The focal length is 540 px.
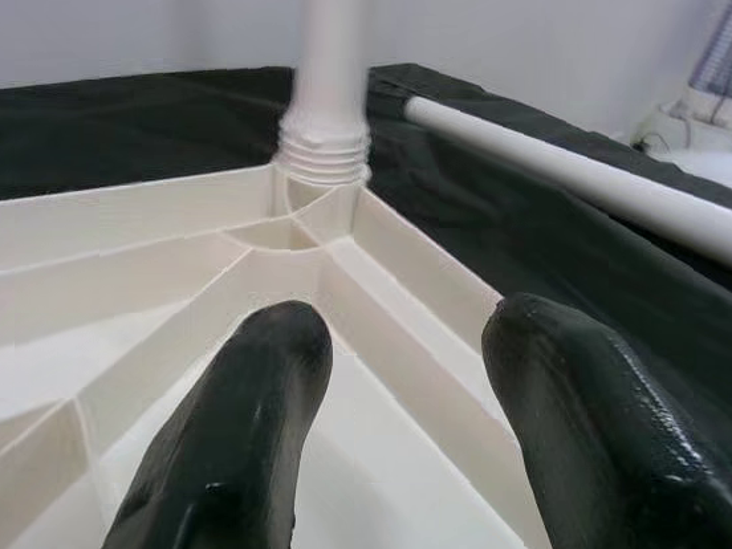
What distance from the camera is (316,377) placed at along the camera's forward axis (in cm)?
9.0

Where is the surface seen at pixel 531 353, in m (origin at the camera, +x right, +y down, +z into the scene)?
(0.025, 0.012, 0.080)

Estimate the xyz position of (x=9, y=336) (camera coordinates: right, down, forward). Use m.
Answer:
(-0.136, 0.024, 0.201)

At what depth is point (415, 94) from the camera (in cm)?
54.9

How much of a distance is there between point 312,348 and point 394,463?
117 millimetres

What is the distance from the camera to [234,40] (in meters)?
0.474

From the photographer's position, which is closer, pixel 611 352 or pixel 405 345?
pixel 611 352

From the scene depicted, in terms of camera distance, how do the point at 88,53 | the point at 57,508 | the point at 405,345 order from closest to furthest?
the point at 57,508
the point at 405,345
the point at 88,53

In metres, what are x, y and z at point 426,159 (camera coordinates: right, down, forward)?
(0.045, -0.087, 0.411)

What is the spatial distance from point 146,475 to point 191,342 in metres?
0.156

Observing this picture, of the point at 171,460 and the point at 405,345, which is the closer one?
the point at 171,460

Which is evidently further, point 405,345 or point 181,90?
point 181,90

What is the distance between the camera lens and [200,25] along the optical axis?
17.69 inches

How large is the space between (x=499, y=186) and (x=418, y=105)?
12.9cm

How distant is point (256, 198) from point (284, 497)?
23.8 centimetres

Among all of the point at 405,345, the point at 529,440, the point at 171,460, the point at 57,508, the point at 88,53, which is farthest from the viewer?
the point at 88,53

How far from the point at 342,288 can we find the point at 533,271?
12.7cm

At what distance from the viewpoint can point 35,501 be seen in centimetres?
15.1

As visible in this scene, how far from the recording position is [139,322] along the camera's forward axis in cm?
22.1

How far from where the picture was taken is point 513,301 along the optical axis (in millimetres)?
90

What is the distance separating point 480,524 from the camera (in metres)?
0.172

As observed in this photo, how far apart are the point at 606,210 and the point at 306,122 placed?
0.788 ft

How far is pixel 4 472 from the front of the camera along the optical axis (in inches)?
5.73
